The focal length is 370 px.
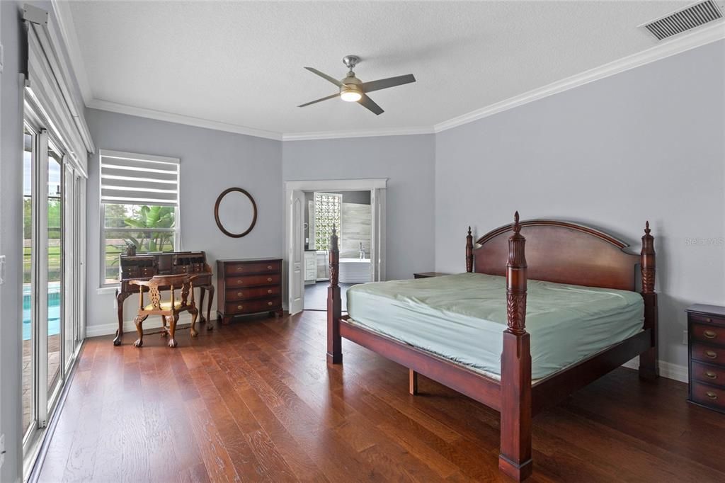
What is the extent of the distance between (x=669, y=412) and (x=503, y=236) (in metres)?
2.31

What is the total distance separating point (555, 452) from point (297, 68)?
362 centimetres

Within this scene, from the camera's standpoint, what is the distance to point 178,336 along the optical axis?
14.4 feet

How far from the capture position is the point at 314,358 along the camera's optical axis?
11.9ft

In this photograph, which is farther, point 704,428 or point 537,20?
point 537,20

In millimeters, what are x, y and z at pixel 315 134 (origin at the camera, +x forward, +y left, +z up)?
(5688, 732, 1667)

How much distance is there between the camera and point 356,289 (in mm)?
3338

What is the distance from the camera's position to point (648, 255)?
10.3 ft

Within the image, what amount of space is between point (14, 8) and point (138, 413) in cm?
239

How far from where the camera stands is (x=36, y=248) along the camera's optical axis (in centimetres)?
222

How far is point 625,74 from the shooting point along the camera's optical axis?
11.3ft

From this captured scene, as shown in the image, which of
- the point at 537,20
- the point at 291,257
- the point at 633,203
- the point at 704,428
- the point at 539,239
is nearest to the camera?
the point at 704,428

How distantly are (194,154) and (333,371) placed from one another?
3.64m

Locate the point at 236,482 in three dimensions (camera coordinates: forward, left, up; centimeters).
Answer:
(182, 63, -120)

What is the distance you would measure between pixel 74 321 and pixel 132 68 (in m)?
2.62

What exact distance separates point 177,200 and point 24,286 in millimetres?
3099

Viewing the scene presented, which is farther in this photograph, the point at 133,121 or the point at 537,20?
the point at 133,121

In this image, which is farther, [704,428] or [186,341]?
[186,341]

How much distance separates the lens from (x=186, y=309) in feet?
13.8

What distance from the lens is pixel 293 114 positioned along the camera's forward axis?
15.9 ft

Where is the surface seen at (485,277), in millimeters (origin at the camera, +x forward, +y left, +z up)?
(4258, -1429, -416)

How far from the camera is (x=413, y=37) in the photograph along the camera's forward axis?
300 centimetres

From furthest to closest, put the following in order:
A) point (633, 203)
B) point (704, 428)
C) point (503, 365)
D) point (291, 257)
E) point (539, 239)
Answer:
1. point (291, 257)
2. point (539, 239)
3. point (633, 203)
4. point (704, 428)
5. point (503, 365)
